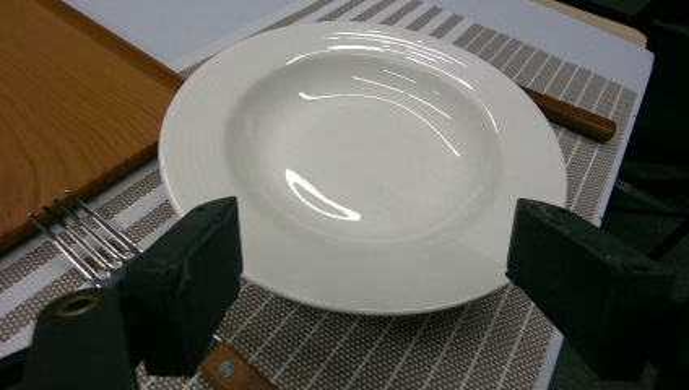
Along the camera's viewing axis, the point at (449, 257) is 15.2 centimetres out.
The nearer to the camera, of the point at (208, 309) and the fork at (77, 231), is the point at (208, 309).
The range from the camera to the plate at (366, 145) is 22.0 centimetres.
Of the point at (403, 205) and the point at (164, 337), the one in front from the camera's view is the point at (164, 337).
